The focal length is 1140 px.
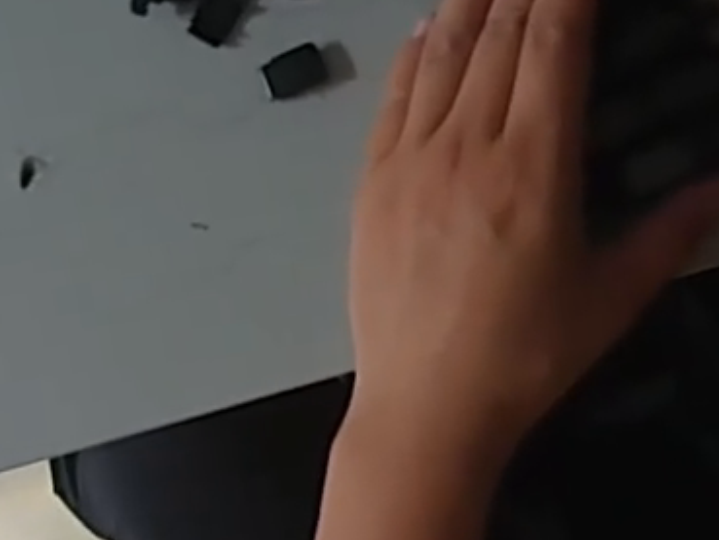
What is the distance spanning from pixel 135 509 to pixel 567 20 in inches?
11.03

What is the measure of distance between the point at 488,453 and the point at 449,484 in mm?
15

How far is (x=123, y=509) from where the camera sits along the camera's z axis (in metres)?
0.485

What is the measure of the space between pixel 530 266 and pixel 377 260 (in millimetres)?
50

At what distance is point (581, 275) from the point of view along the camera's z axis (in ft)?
1.052

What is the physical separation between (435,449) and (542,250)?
0.063 m

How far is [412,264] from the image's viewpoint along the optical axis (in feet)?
1.086

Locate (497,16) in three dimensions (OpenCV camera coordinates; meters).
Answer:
(0.039, -0.071, 0.331)

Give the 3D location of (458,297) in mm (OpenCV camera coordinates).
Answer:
(28, 8, 321)

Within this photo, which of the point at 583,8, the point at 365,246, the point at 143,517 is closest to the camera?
the point at 583,8

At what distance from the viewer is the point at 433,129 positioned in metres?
0.333

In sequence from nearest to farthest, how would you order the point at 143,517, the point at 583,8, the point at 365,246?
the point at 583,8, the point at 365,246, the point at 143,517

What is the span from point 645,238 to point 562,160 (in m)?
0.043

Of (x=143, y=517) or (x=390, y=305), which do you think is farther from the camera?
(x=143, y=517)

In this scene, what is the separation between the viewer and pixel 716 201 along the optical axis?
34.4cm

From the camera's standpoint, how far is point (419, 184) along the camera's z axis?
330mm

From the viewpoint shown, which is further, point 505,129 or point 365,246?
point 365,246

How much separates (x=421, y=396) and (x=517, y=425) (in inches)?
1.13

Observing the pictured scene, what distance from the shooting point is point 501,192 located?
31.4cm

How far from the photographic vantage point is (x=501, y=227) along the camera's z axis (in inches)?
12.37

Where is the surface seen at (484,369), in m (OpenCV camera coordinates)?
(0.035, 0.028, 0.319)

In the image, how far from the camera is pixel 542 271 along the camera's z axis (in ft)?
1.029
